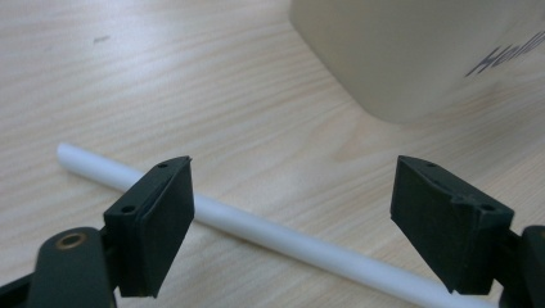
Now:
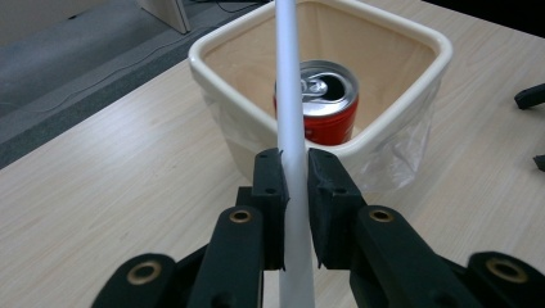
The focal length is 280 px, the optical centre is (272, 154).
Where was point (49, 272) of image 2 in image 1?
out of view
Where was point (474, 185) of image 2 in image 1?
out of view
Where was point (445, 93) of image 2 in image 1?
out of view
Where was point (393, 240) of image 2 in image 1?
on the gripper
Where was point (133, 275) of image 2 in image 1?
on the gripper
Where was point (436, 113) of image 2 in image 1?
out of view
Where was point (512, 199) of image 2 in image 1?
out of view
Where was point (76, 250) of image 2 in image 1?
[22, 32]
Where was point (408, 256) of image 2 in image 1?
on the gripper
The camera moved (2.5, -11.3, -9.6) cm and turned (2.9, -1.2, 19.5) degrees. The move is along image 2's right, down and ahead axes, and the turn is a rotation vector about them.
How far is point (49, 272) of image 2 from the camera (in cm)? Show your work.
Same point in image 1: out of view, so can't triangulate
Estimated depth ≈ 27.7 cm
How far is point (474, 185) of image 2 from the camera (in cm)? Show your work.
Same point in image 1: out of view, so can't triangulate
Estimated depth ≈ 29.8 cm
